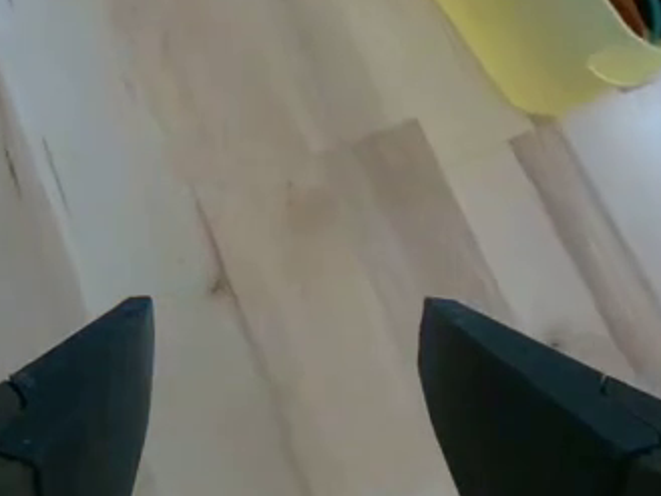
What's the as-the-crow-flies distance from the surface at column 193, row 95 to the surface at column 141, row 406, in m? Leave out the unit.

0.152

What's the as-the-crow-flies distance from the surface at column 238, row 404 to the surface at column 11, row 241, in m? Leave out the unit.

0.088

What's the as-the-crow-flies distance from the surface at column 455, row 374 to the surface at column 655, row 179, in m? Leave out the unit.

0.203

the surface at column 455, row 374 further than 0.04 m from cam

yep

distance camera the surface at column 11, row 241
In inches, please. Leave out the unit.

7.6

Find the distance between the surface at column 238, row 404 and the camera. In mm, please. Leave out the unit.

204

